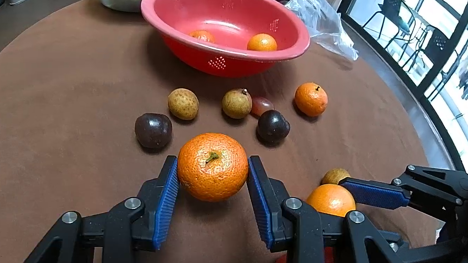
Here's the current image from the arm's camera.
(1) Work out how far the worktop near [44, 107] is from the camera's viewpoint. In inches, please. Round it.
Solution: It's roughly 6 in from the lens.
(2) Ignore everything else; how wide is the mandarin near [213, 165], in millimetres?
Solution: That'd be about 37 mm.
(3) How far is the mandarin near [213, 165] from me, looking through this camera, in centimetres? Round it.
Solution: Its depth is about 10 cm.
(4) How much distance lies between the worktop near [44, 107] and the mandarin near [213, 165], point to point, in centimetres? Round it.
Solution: Just about 17 cm.
